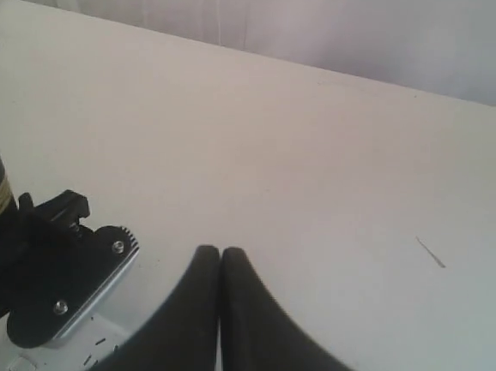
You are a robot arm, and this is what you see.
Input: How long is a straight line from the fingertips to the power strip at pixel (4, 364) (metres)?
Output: approx. 0.268m
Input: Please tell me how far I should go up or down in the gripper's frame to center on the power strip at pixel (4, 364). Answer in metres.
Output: down: 0.173m
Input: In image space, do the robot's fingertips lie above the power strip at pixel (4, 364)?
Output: yes
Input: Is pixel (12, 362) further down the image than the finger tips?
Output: yes
